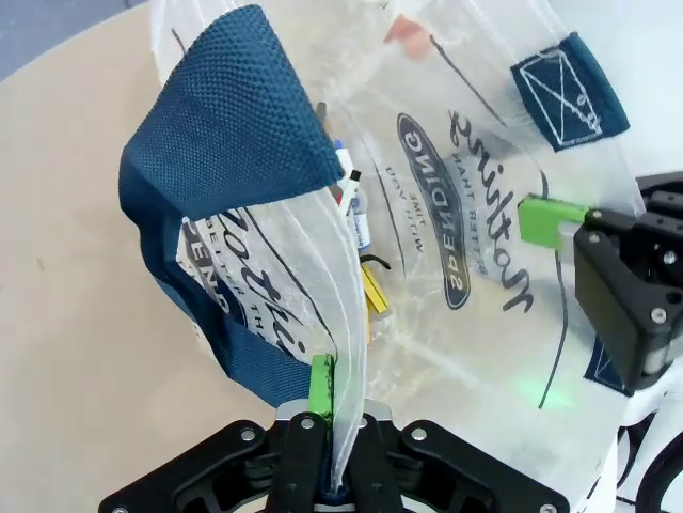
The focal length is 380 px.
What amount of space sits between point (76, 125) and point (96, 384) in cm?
25.9

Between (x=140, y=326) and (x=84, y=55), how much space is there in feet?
0.95

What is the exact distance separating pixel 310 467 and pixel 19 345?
0.38 m

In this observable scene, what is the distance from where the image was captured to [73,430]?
310 millimetres

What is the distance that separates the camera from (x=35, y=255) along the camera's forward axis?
0.941ft

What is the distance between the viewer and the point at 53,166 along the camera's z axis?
0.29 m

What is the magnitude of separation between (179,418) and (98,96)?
1.119ft

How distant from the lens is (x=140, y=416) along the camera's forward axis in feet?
1.13

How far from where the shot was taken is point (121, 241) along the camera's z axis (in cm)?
32.5

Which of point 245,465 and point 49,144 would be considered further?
point 49,144

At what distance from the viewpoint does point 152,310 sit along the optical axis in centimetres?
34.3

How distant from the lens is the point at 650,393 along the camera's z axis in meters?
0.52

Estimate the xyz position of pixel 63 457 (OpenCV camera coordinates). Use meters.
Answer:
(-0.311, 0.196, 0.304)

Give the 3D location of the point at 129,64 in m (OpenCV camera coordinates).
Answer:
(-0.222, -0.215, 0.304)

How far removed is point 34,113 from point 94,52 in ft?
0.29

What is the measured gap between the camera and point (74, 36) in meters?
0.27

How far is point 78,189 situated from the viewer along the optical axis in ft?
0.99

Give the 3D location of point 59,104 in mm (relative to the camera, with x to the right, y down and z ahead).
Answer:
(-289, -172, 279)

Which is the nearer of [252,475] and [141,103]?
[252,475]

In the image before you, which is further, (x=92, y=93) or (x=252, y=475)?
(x=92, y=93)

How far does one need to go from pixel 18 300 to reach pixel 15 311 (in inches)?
0.47
